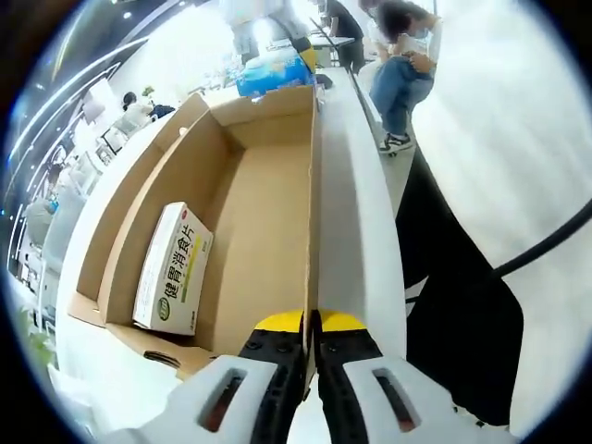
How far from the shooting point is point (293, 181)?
0.232 metres

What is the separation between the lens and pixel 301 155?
25.5 cm

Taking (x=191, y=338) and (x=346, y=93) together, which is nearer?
(x=191, y=338)

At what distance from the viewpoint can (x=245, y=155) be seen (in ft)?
0.908

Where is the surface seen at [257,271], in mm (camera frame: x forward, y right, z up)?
(181, -46, -43)

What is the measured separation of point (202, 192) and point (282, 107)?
0.152 meters

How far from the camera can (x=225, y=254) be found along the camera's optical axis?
196mm

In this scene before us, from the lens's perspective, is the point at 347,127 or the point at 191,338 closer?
the point at 191,338

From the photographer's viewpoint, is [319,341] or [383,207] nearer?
[319,341]

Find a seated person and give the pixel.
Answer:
(402, 68)

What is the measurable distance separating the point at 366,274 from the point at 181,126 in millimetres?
352

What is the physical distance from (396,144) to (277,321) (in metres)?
1.588

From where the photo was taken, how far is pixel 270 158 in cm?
26.2

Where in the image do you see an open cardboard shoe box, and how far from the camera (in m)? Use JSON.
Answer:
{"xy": [265, 200], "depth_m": 0.225}

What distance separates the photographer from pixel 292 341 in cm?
7.4

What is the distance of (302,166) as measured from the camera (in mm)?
243

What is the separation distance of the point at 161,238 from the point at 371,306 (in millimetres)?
192

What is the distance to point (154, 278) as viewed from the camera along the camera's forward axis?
119mm

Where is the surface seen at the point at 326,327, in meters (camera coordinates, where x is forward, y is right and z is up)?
(0.085, 0.010, -0.048)
